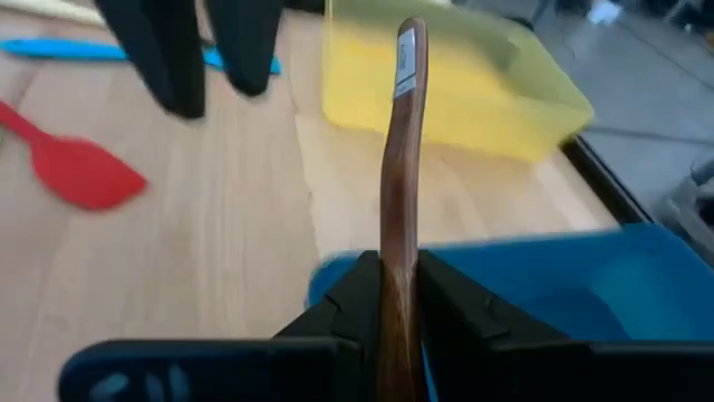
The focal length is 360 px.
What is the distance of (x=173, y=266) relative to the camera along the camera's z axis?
0.665 feet

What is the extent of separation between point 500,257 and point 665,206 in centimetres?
249.3

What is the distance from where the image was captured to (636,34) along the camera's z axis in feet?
13.918

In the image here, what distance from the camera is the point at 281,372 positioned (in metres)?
0.035

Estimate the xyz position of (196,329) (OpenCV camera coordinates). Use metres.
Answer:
(-0.084, 0.065, 0.185)

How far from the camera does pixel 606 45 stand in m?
3.831

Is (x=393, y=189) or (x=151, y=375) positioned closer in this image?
(x=151, y=375)

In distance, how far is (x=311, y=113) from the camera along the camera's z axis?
0.326m

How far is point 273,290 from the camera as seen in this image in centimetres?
21.0

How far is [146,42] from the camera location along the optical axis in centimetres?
7.1

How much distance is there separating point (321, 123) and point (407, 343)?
0.263m

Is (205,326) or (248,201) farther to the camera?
(248,201)

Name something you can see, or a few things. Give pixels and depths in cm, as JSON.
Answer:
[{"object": "wooden utensil", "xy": [403, 201], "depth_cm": 10.0}]

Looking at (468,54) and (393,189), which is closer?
(393,189)

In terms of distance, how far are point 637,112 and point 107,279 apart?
370.1 cm

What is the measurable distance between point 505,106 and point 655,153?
9.736 feet

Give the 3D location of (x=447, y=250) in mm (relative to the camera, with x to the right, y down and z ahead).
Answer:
(43, 23, 179)

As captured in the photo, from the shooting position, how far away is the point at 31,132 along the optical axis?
22.9cm
